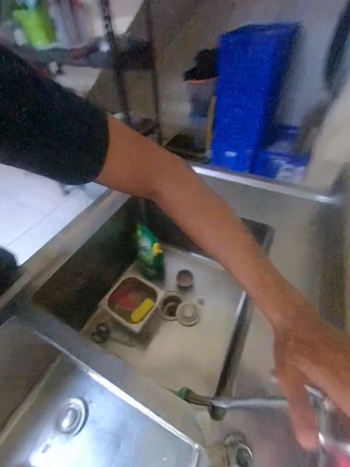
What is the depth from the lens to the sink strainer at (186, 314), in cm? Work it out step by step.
Edge pixels: (187, 301), (188, 326)
Physical span parallel to the image plane: about 9.1 cm
Span in the image = sqrt((188 - 187)^2 + (326 - 301)^2) = 25 px
Focal length: about 210 px
Depth = focal length * physical span / span in the image = 210 * 9.1 / 25 = 76.4 cm
